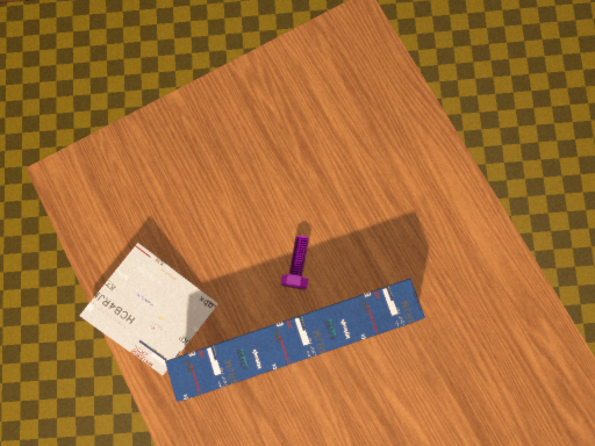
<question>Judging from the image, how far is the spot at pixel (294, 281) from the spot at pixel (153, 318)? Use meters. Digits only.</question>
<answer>0.117</answer>
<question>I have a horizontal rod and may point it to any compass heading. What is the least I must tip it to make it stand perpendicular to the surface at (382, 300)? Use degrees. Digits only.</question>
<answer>90</answer>
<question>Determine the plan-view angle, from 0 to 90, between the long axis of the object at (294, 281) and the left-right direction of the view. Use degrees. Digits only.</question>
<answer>80</answer>
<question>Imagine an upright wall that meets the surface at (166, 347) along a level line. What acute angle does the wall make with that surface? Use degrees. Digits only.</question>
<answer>70</answer>
